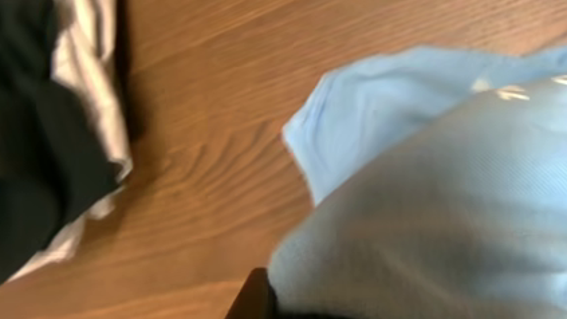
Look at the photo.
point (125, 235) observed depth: 43 centimetres
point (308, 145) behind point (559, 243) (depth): 11 centimetres
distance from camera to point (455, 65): 32 centimetres
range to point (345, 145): 31 centimetres
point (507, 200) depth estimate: 25 centimetres
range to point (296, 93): 36 centimetres
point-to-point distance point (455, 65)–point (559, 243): 14 centimetres
